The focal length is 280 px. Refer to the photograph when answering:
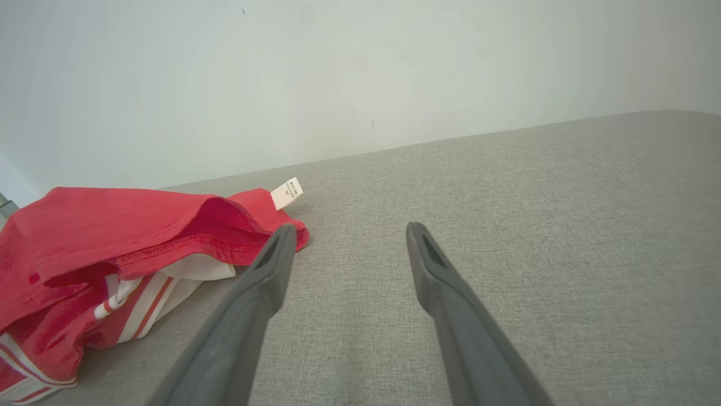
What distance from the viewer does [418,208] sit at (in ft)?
0.843

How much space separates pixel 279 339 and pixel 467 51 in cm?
52.9

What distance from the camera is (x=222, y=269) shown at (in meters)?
0.223

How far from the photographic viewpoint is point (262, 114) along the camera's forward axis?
23.08 inches

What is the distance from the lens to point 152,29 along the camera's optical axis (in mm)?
518

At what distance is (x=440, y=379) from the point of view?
5.62 inches

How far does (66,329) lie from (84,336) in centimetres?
1.2

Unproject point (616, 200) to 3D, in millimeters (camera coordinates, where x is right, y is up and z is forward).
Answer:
(201, 19, 212)

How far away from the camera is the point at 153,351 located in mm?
200

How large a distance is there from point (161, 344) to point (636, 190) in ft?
1.289

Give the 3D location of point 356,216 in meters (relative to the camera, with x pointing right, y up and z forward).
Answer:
(-0.006, 0.008, 0.268)

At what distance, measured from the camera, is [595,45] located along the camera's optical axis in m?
0.436

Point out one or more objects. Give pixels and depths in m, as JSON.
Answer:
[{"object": "garment", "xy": [112, 243], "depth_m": 0.202}]

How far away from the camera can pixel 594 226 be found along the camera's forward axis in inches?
7.69

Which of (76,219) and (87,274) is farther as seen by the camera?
(76,219)

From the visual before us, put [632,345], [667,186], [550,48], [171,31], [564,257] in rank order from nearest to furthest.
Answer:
[632,345] < [564,257] < [667,186] < [550,48] < [171,31]

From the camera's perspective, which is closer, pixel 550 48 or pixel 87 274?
pixel 87 274

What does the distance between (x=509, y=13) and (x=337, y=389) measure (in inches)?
22.55
